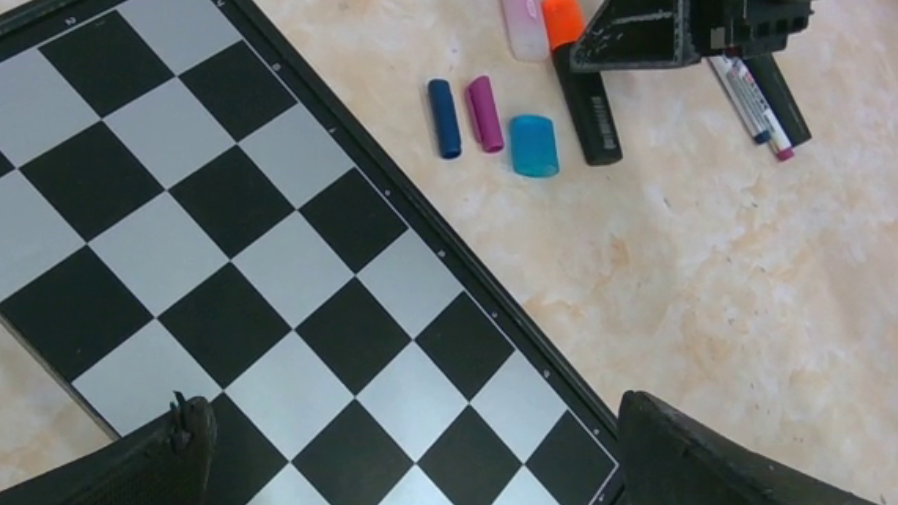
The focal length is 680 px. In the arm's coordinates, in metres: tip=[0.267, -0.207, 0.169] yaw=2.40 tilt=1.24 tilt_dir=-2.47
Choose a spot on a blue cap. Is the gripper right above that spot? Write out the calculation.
Blue cap: pixel (532, 128)
Going straight down, the gripper lands at: (293, 469)
Offset right in the picture ≈ 0.125 m
Offset up in the picture ≈ 0.192 m
Picture right, in the arm's axes = (cos(yaw), sin(yaw)) = (cos(2.40), sin(2.40)) = (-0.737, 0.675)
Picture up, in the arm's axes = (-sin(yaw), cos(yaw)) = (-0.675, -0.737)
Move = offset right · picture right + offset up · picture up = 0.125 · (-0.737, 0.675) + 0.192 · (-0.675, -0.737) = (-0.222, -0.057) m
Target = tip + move = (0.267, -0.207) + (-0.222, -0.057) = (0.045, -0.264) m
Distance to move = √((-0.222)² + (-0.057)²) = 0.229 m
Lined up (within 0.02 m)? 0.229 ≥ 0.02, so no
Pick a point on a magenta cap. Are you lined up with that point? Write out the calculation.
Magenta cap: pixel (480, 88)
Going straight down, the gripper lands at: (293, 469)
Offset right in the picture ≈ 0.094 m
Offset up in the picture ≈ 0.210 m
Picture right, in the arm's axes = (cos(yaw), sin(yaw)) = (cos(2.40), sin(2.40)) = (-0.737, 0.675)
Picture up, in the arm's axes = (-sin(yaw), cos(yaw)) = (-0.675, -0.737)
Move = offset right · picture right + offset up · picture up = 0.094 · (-0.737, 0.675) + 0.210 · (-0.675, -0.737) = (-0.211, -0.091) m
Target = tip + move = (0.267, -0.207) + (-0.211, -0.091) = (0.056, -0.298) m
Distance to move = √((-0.211)² + (-0.091)²) = 0.230 m
Lined up (within 0.02 m)? 0.230 ≥ 0.02, so no
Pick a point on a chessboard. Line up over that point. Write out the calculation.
Chessboard: pixel (115, 151)
Going straight down, the gripper lands at: (293, 469)
Offset right in the picture ≈ -0.077 m
Offset up in the picture ≈ 0.112 m
Picture right, in the arm's axes = (cos(yaw), sin(yaw)) = (cos(2.40), sin(2.40)) = (-0.737, 0.675)
Picture up, in the arm's axes = (-sin(yaw), cos(yaw)) = (-0.675, -0.737)
Move = offset right · picture right + offset up · picture up = -0.077 · (-0.737, 0.675) + 0.112 · (-0.675, -0.737) = (-0.019, -0.135) m
Target = tip + move = (0.267, -0.207) + (-0.019, -0.135) = (0.248, -0.342) m
Distance to move = √((-0.019)² + (-0.135)²) = 0.136 m
Lined up before moving (within 0.02 m)? 0.136 ≥ 0.02, so no
